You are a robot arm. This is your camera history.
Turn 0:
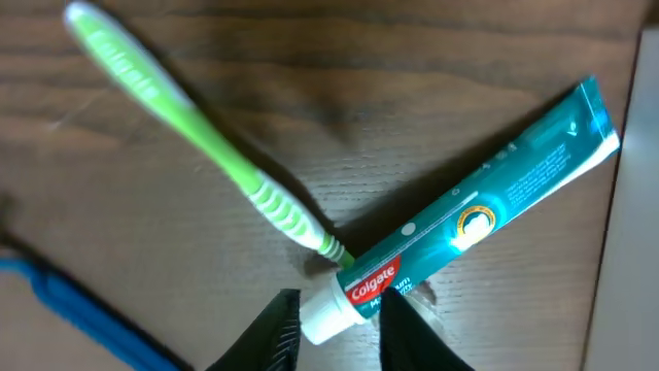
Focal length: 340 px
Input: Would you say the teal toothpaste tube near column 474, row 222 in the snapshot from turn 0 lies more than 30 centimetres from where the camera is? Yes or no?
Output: no
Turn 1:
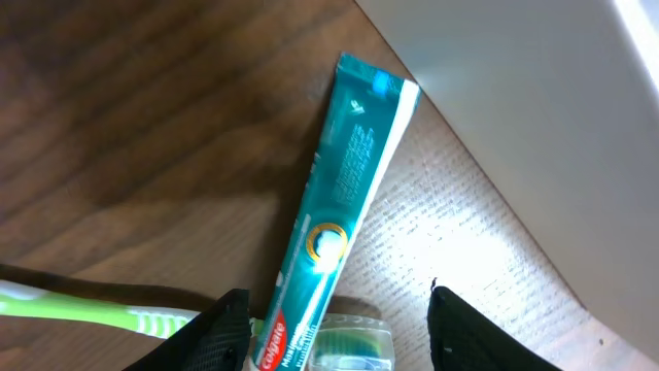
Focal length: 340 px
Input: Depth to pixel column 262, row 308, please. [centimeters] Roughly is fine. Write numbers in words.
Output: fifteen centimetres
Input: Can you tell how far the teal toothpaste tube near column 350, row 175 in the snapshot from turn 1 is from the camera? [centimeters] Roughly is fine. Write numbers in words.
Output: twelve centimetres
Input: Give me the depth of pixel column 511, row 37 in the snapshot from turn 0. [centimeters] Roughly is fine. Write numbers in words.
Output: twelve centimetres
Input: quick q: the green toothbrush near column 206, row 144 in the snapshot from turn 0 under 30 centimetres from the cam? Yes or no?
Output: yes
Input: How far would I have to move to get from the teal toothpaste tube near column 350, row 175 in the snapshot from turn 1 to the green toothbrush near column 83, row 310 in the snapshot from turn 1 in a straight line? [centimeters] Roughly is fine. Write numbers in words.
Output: twelve centimetres
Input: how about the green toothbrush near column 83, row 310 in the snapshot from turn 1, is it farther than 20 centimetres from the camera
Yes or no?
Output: no
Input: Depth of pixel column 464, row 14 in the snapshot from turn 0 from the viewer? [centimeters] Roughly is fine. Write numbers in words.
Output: twelve centimetres
